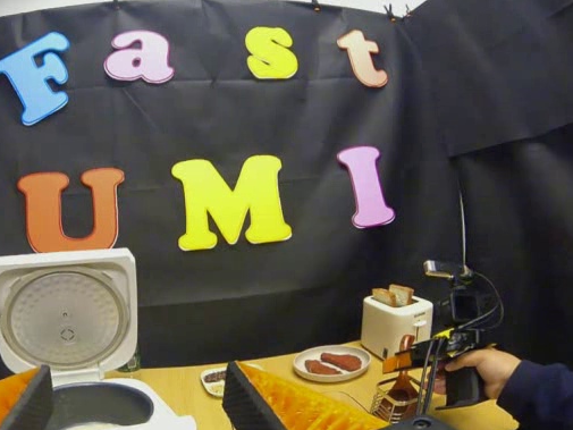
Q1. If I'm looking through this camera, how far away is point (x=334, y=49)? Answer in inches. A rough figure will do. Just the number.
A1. 48

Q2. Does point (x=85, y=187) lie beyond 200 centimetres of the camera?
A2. No

